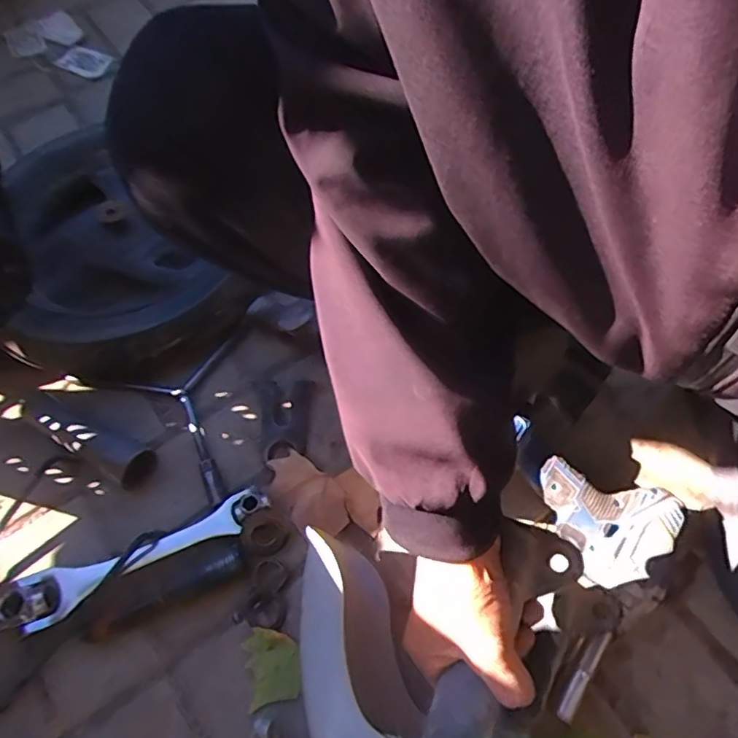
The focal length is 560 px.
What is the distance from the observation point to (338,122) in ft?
0.78

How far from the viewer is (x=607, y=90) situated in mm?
140

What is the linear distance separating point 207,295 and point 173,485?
0.660ft

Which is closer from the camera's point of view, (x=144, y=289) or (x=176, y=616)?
(x=176, y=616)

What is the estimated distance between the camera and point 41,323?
0.57m

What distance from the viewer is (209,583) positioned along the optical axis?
19.95 inches

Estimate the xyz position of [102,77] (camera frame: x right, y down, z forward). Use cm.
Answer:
(-41.4, -45.2, 87.5)

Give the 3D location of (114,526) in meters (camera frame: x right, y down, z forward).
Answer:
(-0.249, 0.154, 0.551)

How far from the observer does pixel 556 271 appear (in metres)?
0.19

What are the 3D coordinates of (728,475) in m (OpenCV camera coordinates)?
(0.322, 0.096, 0.504)

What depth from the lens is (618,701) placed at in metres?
0.47

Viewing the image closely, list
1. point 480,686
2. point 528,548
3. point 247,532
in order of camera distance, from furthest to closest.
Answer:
point 247,532 > point 528,548 > point 480,686

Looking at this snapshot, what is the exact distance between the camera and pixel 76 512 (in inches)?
22.14

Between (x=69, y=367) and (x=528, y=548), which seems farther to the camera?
(x=69, y=367)

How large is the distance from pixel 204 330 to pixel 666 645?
0.53 metres

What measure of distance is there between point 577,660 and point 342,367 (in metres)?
0.34

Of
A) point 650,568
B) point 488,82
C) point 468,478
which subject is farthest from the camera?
point 650,568

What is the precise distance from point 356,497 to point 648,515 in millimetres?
261

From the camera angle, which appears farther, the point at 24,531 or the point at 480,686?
the point at 24,531

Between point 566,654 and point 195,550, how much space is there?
0.33 m

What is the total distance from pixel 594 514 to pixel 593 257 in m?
0.37

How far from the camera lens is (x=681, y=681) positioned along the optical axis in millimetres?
480

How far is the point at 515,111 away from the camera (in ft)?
0.54
